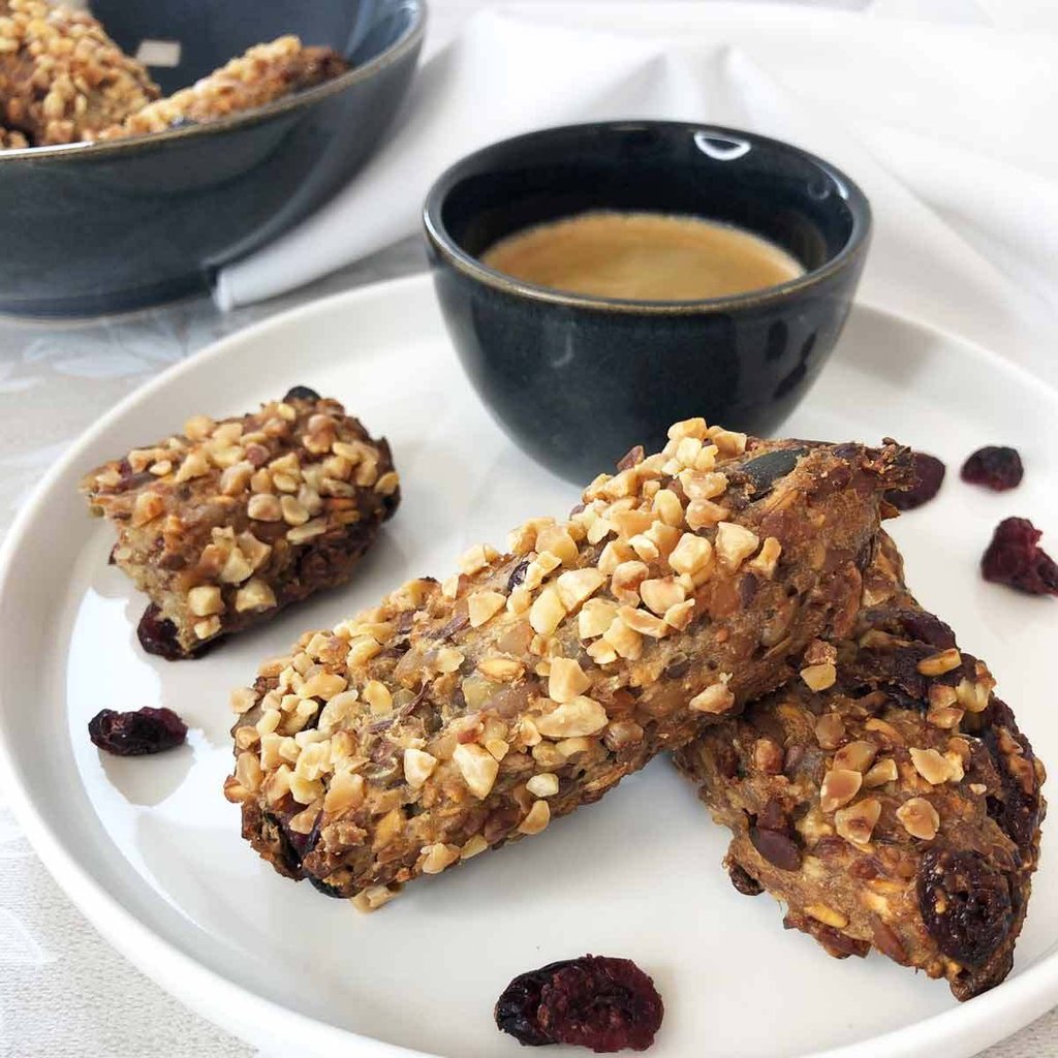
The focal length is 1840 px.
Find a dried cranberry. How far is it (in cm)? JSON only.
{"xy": [964, 904], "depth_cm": 22.8}
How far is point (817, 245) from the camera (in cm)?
32.6
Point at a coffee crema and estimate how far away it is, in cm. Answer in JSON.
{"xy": [644, 256], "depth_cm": 34.8}
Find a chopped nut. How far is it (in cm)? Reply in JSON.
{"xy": [572, 719], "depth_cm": 23.4}
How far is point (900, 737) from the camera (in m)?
0.242
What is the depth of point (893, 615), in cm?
25.9
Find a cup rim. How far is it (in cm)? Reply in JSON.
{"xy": [631, 305], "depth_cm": 28.9}
